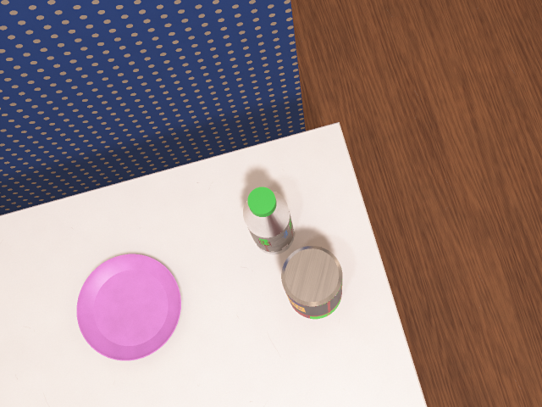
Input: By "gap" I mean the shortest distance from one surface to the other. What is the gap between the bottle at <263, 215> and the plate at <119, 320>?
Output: 11cm
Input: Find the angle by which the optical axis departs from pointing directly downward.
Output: 16 degrees
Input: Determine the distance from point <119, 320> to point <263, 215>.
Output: 26cm
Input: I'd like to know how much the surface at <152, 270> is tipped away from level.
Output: 25 degrees
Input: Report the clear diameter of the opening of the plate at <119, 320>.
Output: 13cm
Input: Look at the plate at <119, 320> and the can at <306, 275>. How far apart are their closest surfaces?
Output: 13cm
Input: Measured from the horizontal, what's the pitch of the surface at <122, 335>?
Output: 0 degrees
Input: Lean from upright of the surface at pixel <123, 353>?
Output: 62 degrees
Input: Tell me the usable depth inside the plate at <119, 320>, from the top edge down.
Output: 1cm
